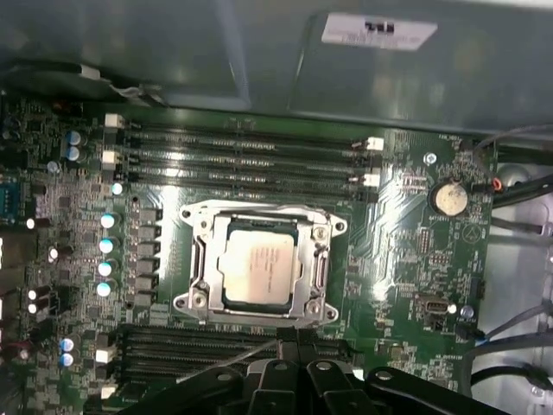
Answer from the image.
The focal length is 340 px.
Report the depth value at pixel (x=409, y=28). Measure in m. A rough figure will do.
0.10 meters

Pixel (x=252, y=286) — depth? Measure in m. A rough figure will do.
0.21 meters

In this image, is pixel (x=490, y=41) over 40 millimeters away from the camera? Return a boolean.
true

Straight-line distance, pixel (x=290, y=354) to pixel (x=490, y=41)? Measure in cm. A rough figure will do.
12 centimeters

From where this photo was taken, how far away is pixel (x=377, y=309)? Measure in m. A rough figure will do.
0.22 meters

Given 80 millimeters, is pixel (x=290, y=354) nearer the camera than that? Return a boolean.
false

